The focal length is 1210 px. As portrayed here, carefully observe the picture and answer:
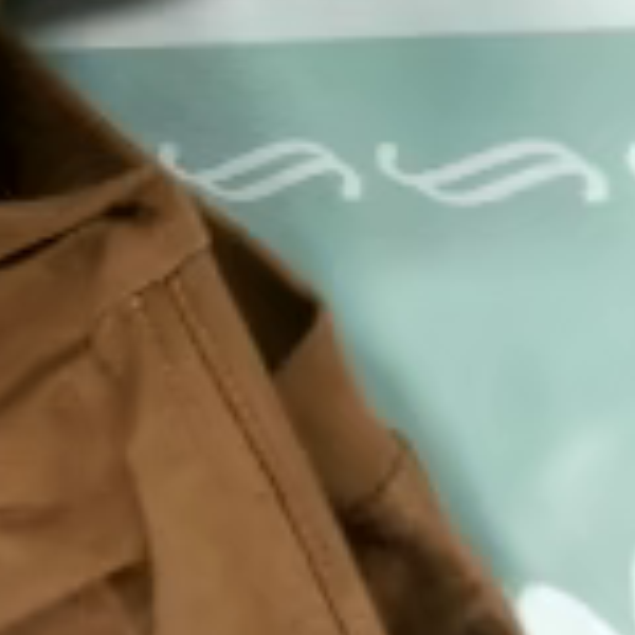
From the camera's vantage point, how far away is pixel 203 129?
0.199 meters

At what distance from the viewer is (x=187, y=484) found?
0.598 ft

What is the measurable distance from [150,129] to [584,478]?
0.091 m

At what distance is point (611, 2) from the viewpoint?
0.579 ft

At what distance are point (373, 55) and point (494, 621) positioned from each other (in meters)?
0.096

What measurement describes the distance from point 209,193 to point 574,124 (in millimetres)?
58

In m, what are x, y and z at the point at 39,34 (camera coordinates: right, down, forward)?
(-0.045, -0.046, 0.201)

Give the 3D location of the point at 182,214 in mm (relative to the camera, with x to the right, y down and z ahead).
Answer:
(-19, -14, 170)

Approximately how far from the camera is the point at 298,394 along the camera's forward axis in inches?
7.65

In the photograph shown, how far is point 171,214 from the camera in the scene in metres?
0.171

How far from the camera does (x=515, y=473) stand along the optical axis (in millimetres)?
207

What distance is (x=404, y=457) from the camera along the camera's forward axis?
0.670 feet

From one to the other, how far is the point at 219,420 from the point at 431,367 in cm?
4.4

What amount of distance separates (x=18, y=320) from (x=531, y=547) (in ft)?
0.315

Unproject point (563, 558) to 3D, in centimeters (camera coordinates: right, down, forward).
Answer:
(4.2, 4.1, 21.0)

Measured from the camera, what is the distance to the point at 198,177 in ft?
0.665

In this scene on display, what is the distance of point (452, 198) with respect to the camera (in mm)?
192

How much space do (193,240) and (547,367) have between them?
6.3cm
